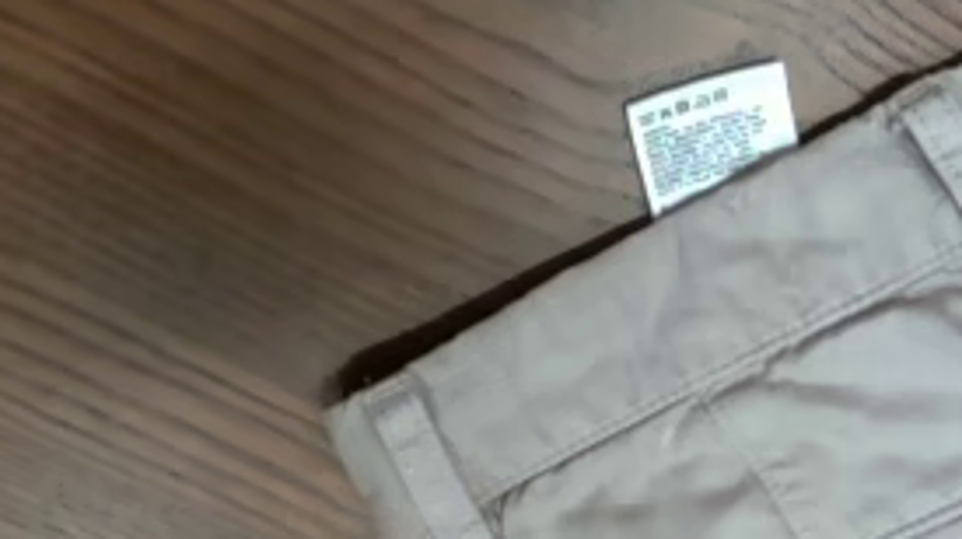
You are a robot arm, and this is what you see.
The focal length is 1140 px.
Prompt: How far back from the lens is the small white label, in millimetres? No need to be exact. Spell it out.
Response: two hundred fifty-nine millimetres

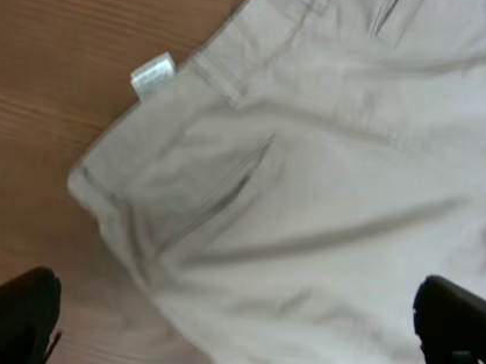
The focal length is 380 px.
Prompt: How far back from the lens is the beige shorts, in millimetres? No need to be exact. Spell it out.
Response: three hundred twenty-four millimetres

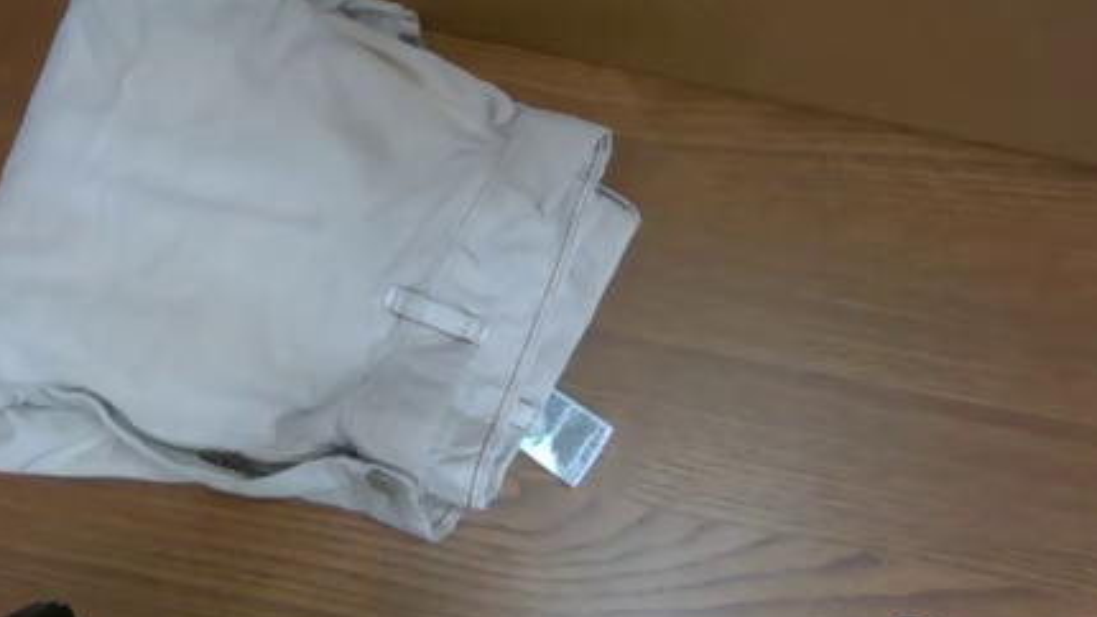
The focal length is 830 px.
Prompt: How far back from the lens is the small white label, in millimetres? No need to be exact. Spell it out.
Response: four hundred twenty-eight millimetres

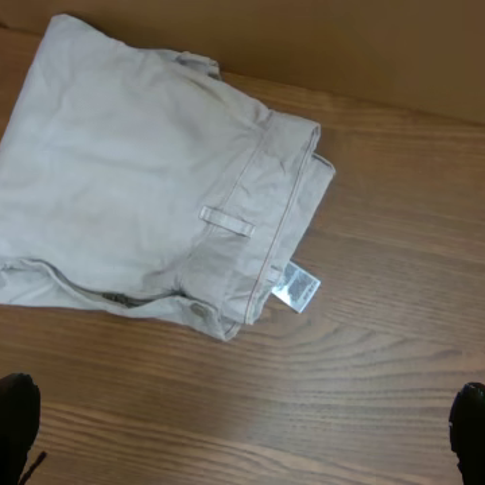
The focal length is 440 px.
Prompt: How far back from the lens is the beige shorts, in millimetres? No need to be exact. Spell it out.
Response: four hundred four millimetres

